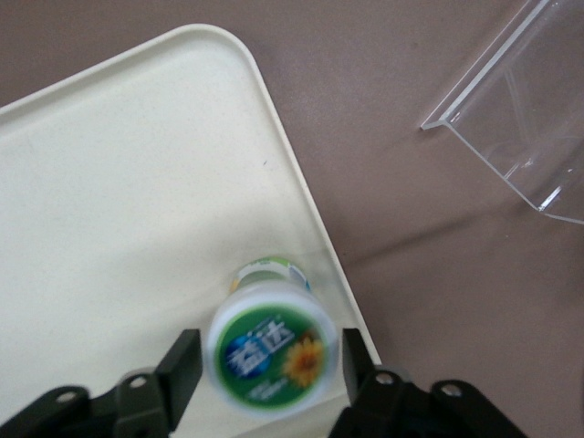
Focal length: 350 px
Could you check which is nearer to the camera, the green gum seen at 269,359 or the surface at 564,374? The green gum seen at 269,359
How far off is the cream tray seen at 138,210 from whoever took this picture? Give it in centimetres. About 21.8cm
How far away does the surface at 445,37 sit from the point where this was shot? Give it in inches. About 8.2in
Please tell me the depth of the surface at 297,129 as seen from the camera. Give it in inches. About 8.5in
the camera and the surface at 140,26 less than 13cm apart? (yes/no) No
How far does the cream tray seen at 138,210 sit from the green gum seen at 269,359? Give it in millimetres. About 128mm
